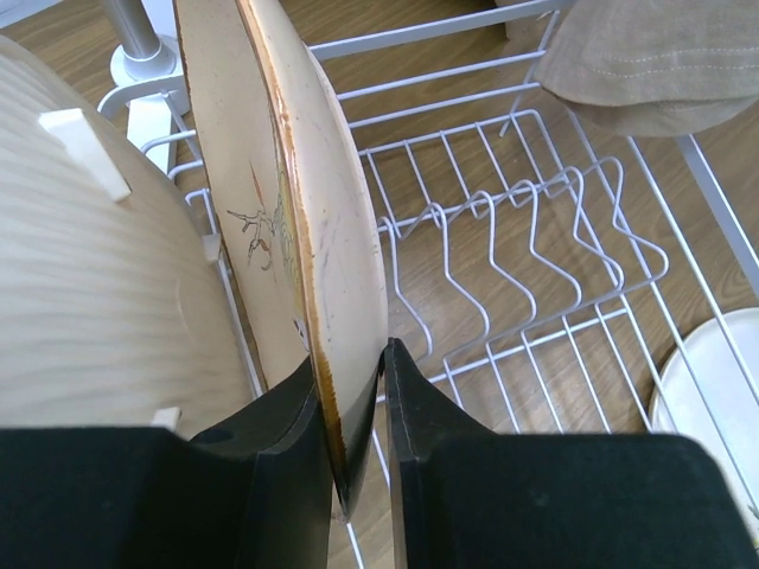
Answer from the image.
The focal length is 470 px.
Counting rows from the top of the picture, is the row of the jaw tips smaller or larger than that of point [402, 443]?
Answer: The row number is smaller for the jaw tips.
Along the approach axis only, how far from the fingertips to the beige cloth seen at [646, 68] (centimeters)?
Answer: Projected onto the approach axis, the distance from the fingertips to the beige cloth comes to 11.2 cm.
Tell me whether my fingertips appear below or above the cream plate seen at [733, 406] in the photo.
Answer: In the photo, the fingertips are above the cream plate seen at [733, 406].
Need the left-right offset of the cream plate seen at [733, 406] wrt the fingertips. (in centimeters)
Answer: Measured sideways from the fingers, the position of the cream plate seen at [733, 406] is 26.5 cm to the right.
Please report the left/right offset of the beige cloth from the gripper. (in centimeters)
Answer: For the fingers to line up with the beige cloth, the hand should shift 11.6 cm to the right.
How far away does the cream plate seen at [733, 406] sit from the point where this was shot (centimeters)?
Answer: The distance from the camera to the cream plate seen at [733, 406] is 33.8 cm.
